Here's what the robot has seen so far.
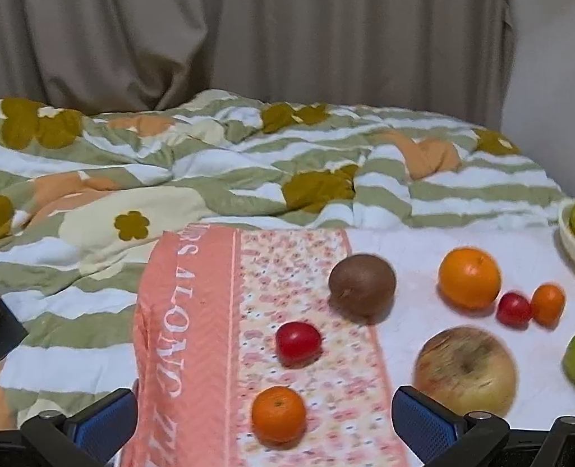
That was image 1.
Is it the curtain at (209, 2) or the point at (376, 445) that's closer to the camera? point at (376, 445)
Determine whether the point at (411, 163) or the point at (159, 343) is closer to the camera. point at (159, 343)
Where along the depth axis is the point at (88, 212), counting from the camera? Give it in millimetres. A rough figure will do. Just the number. 737
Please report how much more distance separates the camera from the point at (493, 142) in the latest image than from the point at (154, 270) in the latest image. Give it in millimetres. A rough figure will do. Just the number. 805
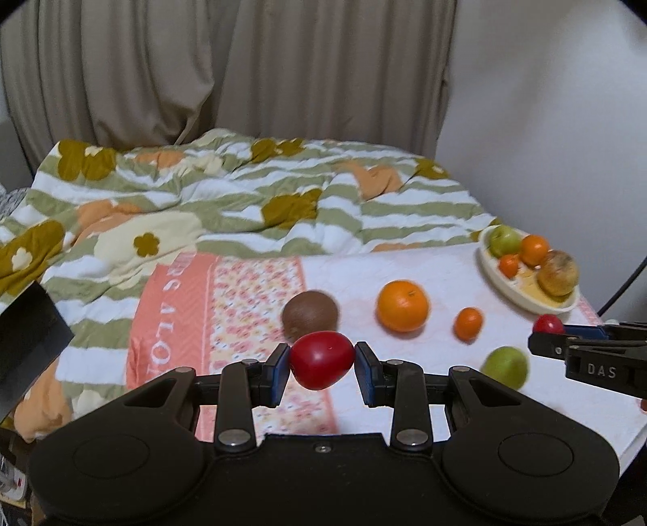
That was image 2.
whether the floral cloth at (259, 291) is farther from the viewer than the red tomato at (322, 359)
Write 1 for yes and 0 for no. 1
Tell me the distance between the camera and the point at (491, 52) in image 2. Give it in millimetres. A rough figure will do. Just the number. 824
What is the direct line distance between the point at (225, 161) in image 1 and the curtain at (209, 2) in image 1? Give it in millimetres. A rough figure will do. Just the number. 684
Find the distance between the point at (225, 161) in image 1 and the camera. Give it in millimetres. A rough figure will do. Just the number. 943
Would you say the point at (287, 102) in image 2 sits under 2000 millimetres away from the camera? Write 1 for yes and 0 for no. 1
